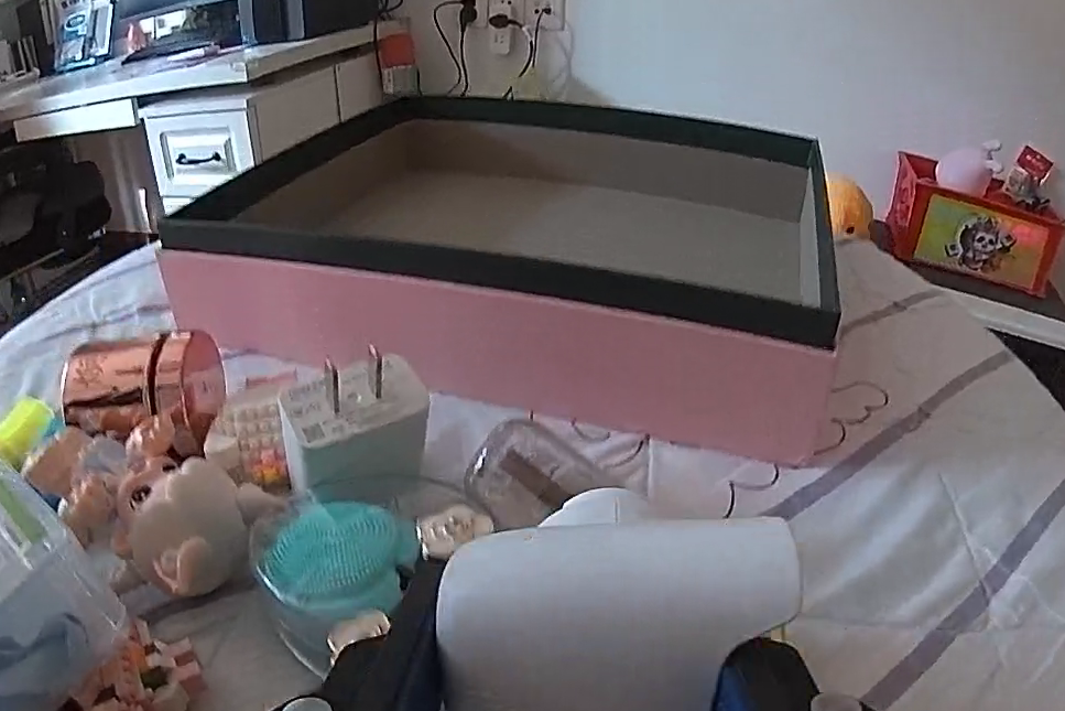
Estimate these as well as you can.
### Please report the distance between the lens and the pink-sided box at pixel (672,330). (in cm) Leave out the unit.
20.8

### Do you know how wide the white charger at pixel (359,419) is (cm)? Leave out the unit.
4.0

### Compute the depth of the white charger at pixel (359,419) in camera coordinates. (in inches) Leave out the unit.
6.9

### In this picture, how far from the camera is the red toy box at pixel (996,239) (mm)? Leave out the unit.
1041

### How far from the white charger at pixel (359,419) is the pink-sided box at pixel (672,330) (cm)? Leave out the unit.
9.8

